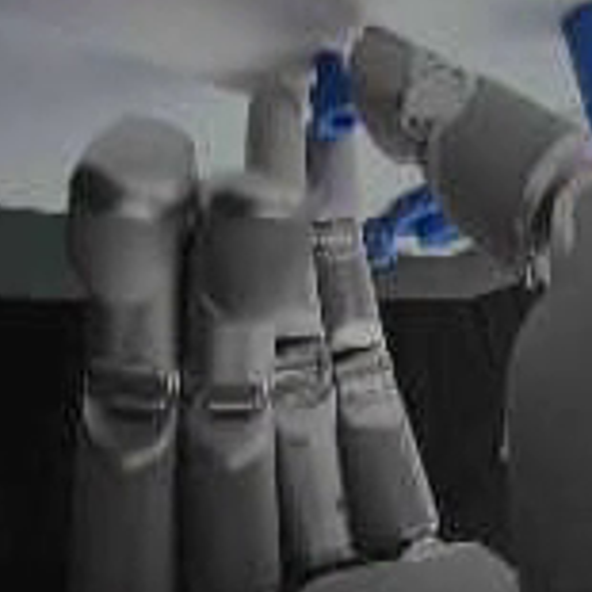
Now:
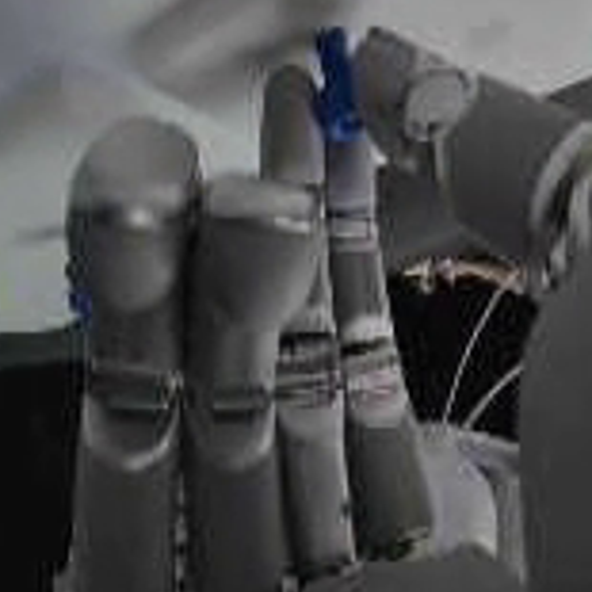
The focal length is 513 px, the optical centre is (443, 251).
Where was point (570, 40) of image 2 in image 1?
out of view
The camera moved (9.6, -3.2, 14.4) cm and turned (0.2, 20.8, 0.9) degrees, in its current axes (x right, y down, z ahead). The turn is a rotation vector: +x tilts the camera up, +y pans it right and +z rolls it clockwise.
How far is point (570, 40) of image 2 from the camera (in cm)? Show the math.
In image 1: out of view, so can't triangulate
Depth by eye: about 18.5 cm
